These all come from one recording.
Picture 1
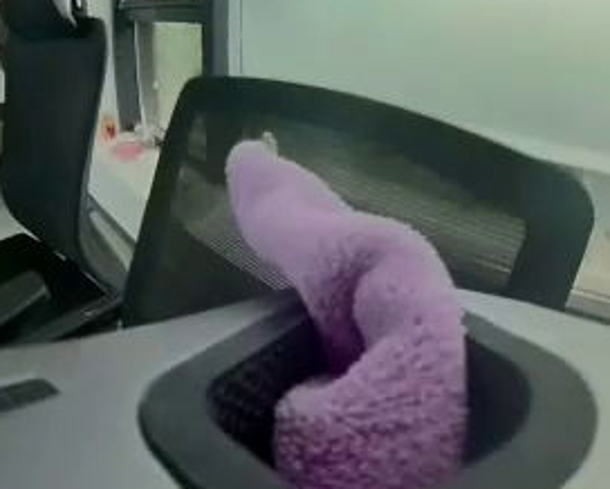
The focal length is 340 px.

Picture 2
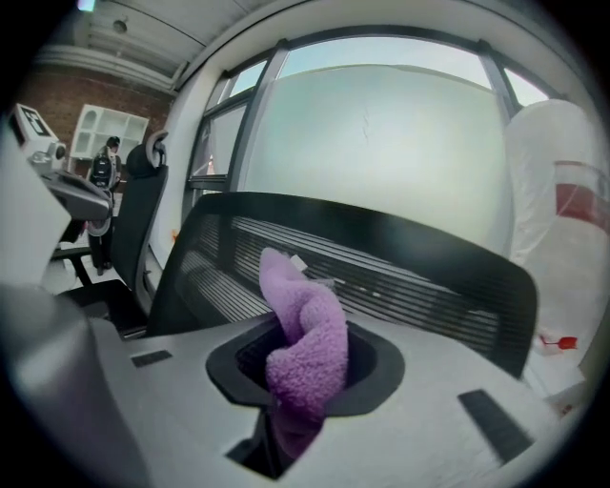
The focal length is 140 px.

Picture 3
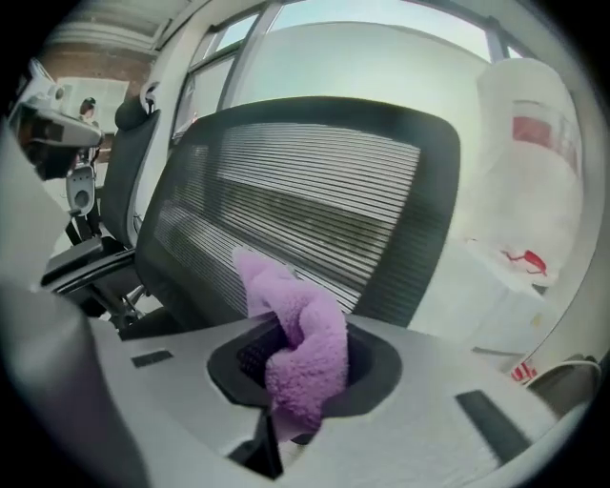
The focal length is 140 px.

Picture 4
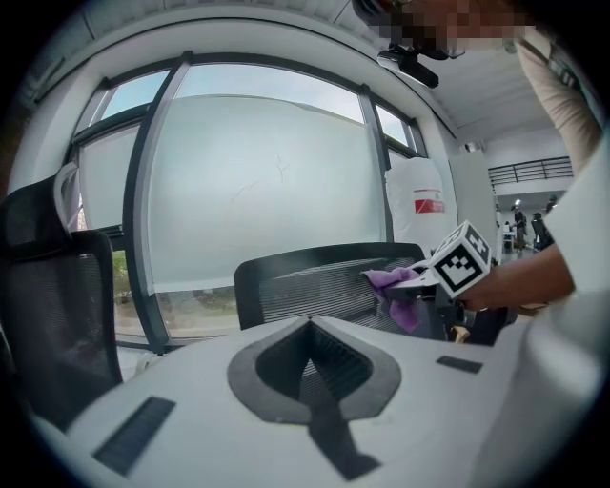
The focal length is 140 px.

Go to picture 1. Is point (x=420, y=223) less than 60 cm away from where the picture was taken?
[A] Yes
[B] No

[A] Yes

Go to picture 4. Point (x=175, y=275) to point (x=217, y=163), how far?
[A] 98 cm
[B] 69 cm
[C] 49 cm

[B] 69 cm

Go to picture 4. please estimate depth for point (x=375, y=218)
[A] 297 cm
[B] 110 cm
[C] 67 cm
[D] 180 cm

[B] 110 cm

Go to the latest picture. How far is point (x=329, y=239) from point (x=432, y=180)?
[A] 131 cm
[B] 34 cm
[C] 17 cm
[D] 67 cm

[D] 67 cm

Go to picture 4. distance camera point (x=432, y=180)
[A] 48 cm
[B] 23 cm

[A] 48 cm

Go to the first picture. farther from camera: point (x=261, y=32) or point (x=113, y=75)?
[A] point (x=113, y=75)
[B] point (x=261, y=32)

[A] point (x=113, y=75)

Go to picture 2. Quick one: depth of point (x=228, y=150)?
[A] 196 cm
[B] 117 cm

[B] 117 cm

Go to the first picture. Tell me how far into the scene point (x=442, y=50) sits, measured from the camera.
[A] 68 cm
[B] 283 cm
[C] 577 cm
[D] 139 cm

[A] 68 cm

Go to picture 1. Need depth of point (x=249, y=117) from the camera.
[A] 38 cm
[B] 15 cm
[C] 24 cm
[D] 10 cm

[A] 38 cm

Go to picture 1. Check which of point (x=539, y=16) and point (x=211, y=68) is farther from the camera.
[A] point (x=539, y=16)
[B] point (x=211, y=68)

[B] point (x=211, y=68)

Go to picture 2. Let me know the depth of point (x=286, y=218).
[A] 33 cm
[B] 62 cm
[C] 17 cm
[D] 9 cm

[C] 17 cm

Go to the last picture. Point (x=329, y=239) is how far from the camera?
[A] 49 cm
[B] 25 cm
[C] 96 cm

[C] 96 cm

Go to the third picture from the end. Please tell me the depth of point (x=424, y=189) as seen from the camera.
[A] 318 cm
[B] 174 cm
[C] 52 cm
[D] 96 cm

[C] 52 cm

